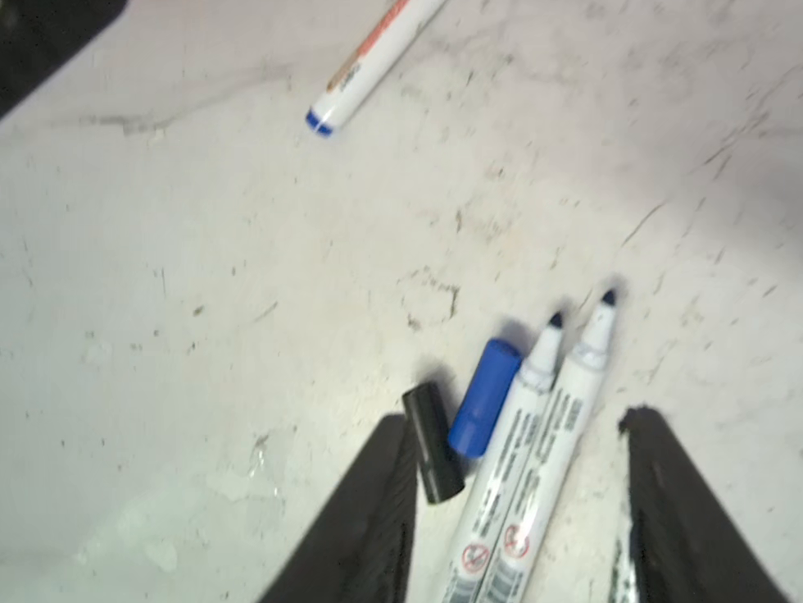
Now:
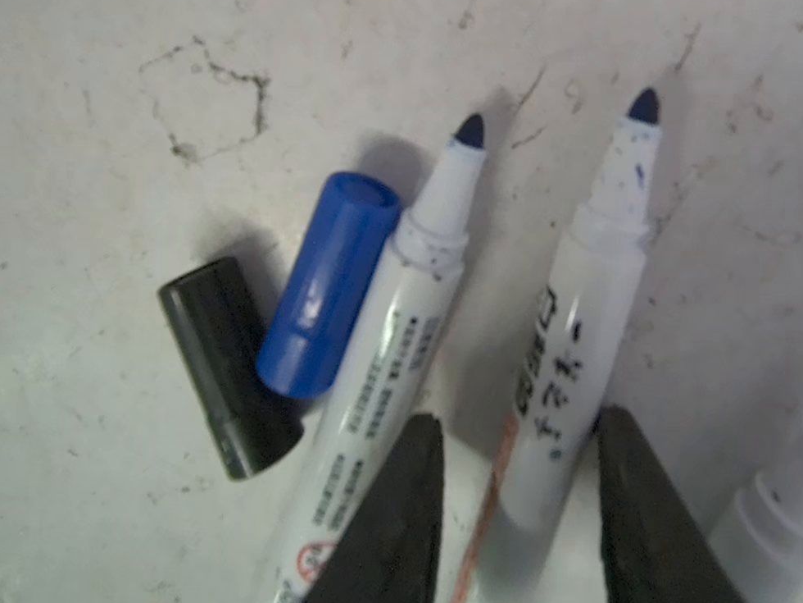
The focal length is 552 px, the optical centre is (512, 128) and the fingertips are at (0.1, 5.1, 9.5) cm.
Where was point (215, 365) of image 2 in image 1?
[427, 437]
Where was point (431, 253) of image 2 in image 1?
[537, 381]
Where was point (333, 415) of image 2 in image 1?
[485, 468]
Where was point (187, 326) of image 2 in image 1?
[415, 415]
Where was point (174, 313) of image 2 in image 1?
[409, 408]
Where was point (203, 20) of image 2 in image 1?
[430, 259]
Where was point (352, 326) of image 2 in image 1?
[497, 418]
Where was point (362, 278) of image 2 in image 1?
[503, 392]
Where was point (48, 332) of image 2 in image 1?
[330, 422]
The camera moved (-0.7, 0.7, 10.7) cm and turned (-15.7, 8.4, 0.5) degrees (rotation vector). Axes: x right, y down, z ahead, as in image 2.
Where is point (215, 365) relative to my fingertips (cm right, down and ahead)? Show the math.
Match in image 1: (427, 437)
Lens distortion: small
Without the rotation = (427, 437) rotated by (15.7, -8.4, -0.5) degrees = (357, 268)
Shift in x = 357 - 215 = 142 px
Pixels from centre = 357 - 512 = -155 px
Depth = (focal length * move right - pixels from centre * move ahead) / shift = (552 * (-0.7) - (-155) * 10.7) / 142 = (-386.4 - (-1658.5)) / 142 = 1272.1 / 142 = 9.0 cm
Right of the camera ≈ -4.8 cm
Down from the camera ≈ 3.6 cm
Offset = (right, down, depth) - fingertips = (-4.8, 3.6, 9.0) - (0.1, 5.1, 9.5) = (-4.9, -1.5, -0.5) cm
Would closing now pinch that exact spot? maybe
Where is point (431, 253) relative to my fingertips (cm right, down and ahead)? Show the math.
Match in image 1: (537, 381)
Lens distortion: small, but non-square pixels can throw off triangulation
Estimated depth ≈ 8.7 cm
Right of the camera ≈ -1.3 cm
Down from the camera ≈ 1.8 cm
Offset = (right, down, depth) - fingertips = (-1.3, 1.8, 8.7) - (0.1, 5.1, 9.5) = (-1.4, -3.3, -0.8) cm
Would closing now pinch that exact spot? no
